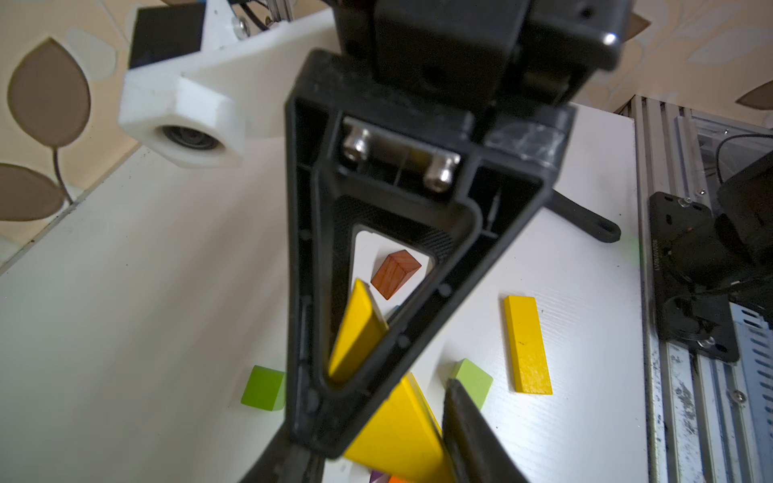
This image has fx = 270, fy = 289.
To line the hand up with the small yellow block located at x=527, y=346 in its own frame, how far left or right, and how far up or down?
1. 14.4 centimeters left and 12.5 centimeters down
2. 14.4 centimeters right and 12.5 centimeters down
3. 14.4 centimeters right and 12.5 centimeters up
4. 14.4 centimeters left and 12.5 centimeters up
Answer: 2.
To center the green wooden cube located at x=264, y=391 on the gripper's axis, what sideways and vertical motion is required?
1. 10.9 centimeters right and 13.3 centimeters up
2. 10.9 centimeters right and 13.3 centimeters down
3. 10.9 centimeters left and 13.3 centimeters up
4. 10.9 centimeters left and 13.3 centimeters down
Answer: 4.
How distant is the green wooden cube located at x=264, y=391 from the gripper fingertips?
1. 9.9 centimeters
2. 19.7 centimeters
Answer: 2.
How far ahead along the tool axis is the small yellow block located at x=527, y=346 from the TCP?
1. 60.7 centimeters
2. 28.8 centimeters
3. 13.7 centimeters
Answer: 3.
